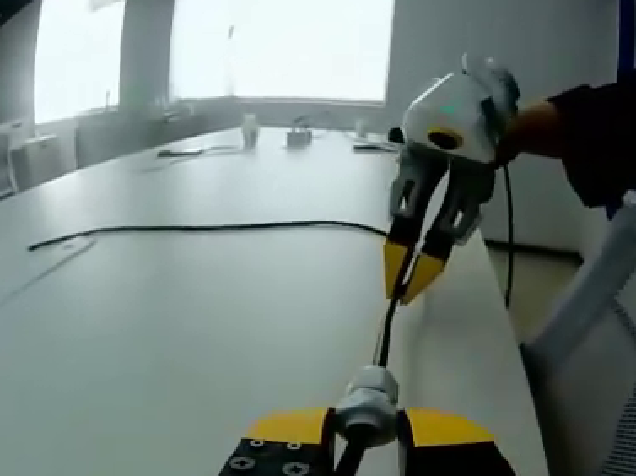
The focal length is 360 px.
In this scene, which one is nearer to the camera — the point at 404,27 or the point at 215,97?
the point at 404,27

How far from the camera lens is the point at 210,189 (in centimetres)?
74.5

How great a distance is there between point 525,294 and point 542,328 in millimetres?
1923

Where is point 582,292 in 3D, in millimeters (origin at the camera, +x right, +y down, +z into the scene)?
(216, 45, 233)

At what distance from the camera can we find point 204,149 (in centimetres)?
127.1

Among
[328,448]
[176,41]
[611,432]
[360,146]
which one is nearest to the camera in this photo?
[328,448]

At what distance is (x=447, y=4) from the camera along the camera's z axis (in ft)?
6.075

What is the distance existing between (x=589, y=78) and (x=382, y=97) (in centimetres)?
148.2

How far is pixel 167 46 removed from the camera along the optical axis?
8.062 ft

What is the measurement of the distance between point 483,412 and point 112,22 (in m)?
3.821

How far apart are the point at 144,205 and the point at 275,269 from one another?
38.9 cm

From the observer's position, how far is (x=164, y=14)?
2.357m

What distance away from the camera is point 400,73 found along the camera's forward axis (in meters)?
2.125

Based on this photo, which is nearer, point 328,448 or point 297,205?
point 328,448

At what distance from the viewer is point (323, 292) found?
0.376 metres

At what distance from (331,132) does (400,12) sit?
1.042m

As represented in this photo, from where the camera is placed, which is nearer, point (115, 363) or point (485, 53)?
point (115, 363)

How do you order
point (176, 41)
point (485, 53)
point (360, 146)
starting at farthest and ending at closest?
point (176, 41), point (485, 53), point (360, 146)

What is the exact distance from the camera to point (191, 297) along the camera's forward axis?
0.360m

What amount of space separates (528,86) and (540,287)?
133.1 cm

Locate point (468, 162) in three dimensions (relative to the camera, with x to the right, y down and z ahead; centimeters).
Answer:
(11.9, -6.1, 26.3)

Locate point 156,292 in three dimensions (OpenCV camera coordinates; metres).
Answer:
(-0.181, 0.059, 0.365)

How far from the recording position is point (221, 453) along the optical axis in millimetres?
192
